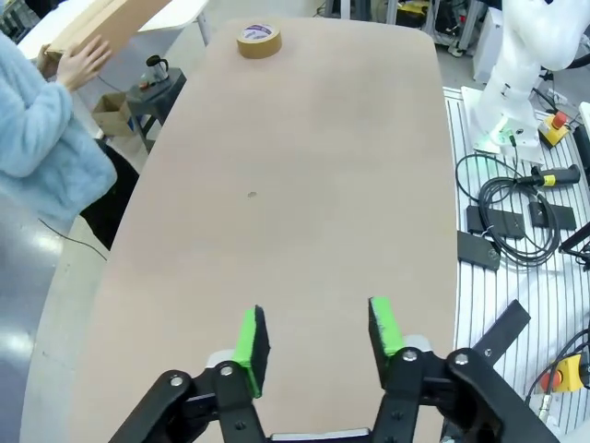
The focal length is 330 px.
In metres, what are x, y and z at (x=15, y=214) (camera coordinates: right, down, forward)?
(-1.907, -0.073, 1.727)

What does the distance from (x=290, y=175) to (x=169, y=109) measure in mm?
1188

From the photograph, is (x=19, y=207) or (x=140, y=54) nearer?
(x=19, y=207)

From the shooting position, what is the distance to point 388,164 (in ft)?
1.902

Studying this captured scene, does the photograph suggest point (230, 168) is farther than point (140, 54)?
No

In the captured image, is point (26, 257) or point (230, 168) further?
point (26, 257)

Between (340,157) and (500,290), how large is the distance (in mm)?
441

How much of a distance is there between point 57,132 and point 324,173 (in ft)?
1.799

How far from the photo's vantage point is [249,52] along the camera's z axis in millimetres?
717

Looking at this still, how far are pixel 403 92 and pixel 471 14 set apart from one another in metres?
1.764

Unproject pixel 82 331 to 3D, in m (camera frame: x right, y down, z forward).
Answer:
(-1.041, 0.529, 1.368)

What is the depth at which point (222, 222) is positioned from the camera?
0.554 meters

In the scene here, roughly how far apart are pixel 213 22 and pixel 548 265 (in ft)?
9.234

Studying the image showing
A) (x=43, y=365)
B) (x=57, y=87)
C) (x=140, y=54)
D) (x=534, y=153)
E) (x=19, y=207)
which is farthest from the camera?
(x=140, y=54)

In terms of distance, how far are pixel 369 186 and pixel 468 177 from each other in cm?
33.7

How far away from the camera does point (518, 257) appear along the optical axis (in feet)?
1.980

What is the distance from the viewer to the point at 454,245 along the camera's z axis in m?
0.506

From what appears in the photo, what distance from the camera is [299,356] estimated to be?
1.493 feet

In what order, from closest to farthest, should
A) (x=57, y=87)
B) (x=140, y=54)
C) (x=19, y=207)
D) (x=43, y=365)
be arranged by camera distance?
(x=57, y=87) < (x=43, y=365) < (x=19, y=207) < (x=140, y=54)

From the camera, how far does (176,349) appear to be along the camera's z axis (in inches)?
18.50

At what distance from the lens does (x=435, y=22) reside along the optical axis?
6.115ft

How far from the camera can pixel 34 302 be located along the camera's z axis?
1451 mm

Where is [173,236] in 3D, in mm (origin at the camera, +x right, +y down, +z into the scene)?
(-204, 20, 551)
